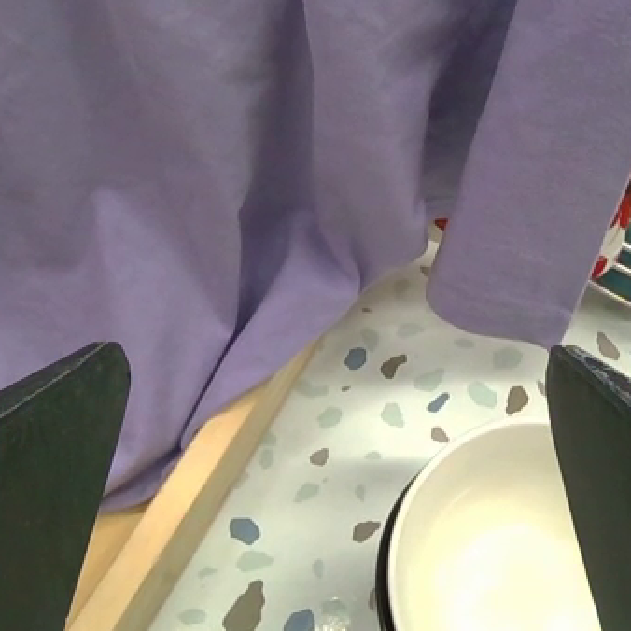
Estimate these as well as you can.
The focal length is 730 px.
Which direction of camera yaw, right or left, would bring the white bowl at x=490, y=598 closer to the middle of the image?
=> right
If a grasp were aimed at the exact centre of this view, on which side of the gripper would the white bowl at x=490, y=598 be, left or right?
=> right
